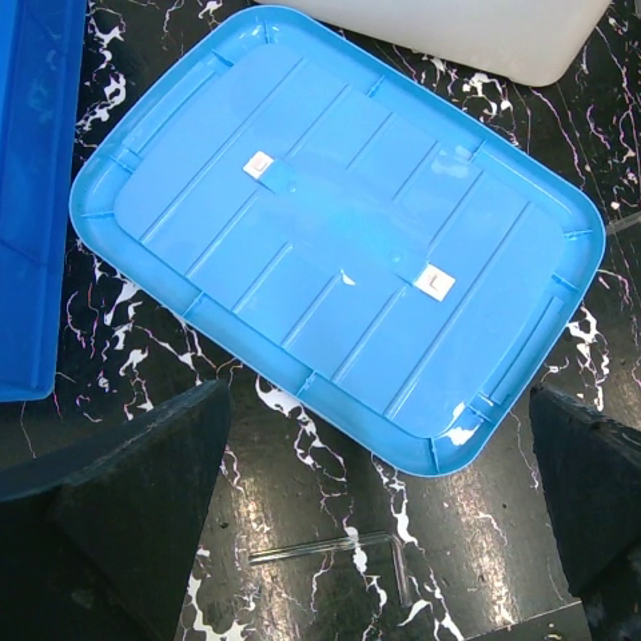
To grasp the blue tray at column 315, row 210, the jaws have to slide left.
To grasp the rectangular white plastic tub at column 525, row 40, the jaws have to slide right.
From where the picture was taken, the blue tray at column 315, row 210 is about 37.3 centimeters away.
